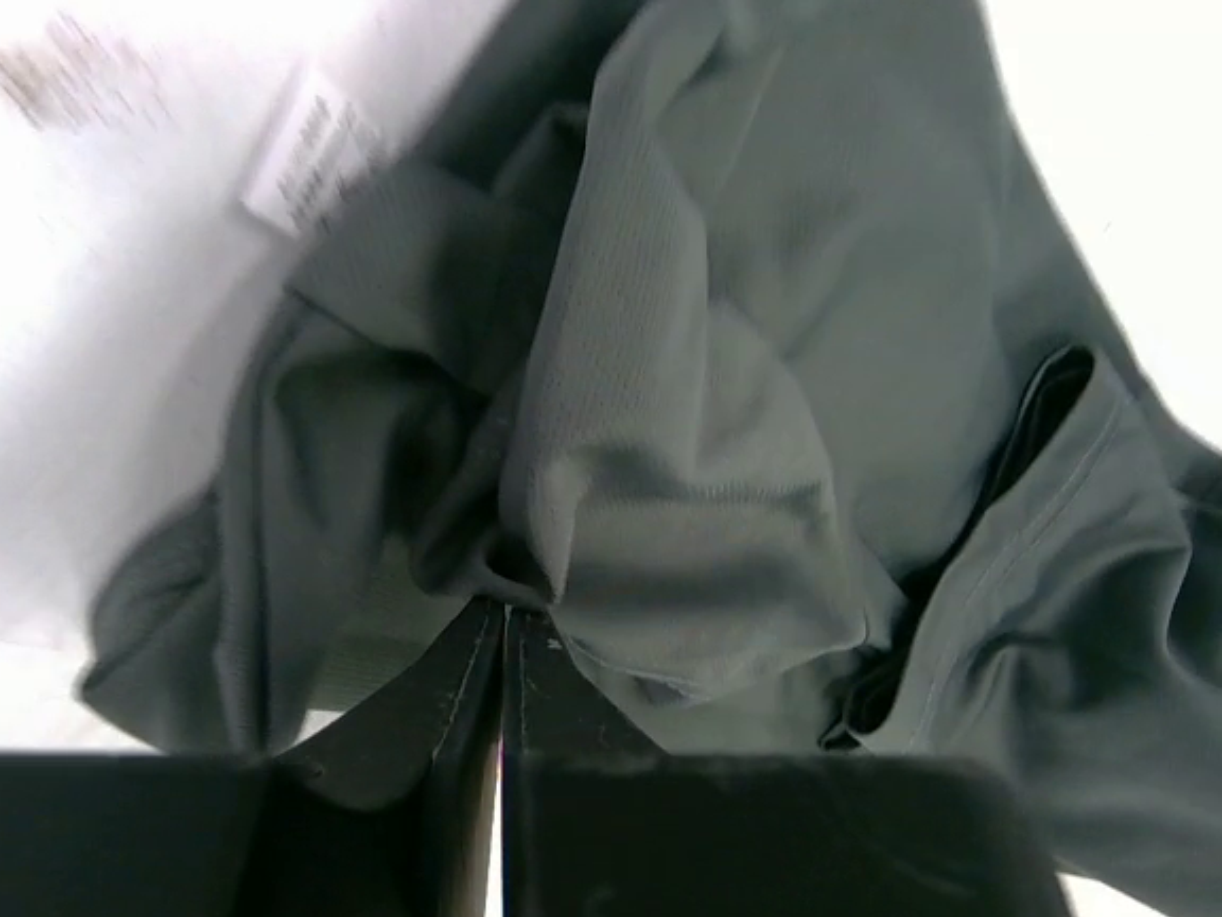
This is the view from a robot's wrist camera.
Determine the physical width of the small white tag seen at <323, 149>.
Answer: 1.5 centimeters
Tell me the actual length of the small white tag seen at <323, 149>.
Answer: 2.3 centimeters
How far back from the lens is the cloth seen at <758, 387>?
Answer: 17.0 centimeters
